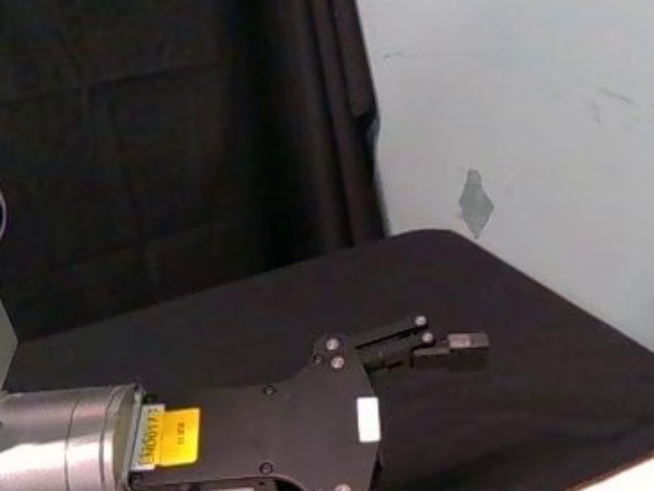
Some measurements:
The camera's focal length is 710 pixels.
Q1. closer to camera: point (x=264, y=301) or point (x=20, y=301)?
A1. point (x=264, y=301)

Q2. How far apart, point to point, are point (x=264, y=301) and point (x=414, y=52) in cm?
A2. 30.8 cm

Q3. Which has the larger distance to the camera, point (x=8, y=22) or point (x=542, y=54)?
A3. point (x=8, y=22)

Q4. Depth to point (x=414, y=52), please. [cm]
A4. 75.8 cm

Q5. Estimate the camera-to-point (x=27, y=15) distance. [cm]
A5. 79.2 cm

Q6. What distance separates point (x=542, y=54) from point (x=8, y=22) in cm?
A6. 55.2 cm

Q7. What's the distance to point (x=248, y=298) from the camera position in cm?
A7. 70.2 cm

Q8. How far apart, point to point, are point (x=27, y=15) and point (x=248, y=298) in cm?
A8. 38.0 cm

